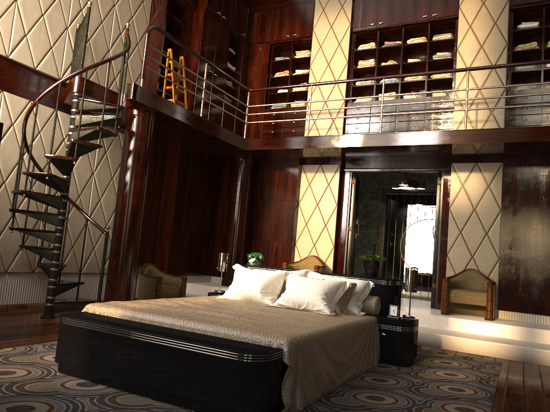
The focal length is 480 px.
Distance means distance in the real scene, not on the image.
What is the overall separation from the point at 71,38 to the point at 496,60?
16.7 ft

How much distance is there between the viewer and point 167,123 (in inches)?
219

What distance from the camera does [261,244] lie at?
23.2 ft

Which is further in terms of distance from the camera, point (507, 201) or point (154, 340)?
point (507, 201)

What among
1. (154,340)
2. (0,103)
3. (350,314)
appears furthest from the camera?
(0,103)

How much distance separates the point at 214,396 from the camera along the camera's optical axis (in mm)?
2211

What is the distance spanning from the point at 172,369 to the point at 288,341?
1.93ft

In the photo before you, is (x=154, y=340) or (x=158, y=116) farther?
(x=158, y=116)

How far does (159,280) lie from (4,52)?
2.83m

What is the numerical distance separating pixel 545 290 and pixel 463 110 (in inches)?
87.8

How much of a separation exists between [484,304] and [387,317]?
2.08 meters

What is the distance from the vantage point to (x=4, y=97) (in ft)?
15.3

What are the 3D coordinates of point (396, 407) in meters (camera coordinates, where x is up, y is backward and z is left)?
(-1.11, -2.63, -0.67)

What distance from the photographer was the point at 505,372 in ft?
12.7

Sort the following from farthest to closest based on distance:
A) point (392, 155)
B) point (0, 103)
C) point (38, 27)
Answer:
1. point (392, 155)
2. point (38, 27)
3. point (0, 103)

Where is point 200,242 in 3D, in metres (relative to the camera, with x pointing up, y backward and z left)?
(-0.55, -7.14, 1.12)

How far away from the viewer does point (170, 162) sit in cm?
672

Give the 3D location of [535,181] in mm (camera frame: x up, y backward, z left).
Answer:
(290, -5534, -3030)

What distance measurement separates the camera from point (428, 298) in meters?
7.63

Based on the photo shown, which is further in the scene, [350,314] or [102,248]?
[102,248]

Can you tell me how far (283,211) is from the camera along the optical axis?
6.98 meters

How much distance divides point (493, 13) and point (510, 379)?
4.62m

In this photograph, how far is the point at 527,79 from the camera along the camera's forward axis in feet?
20.2
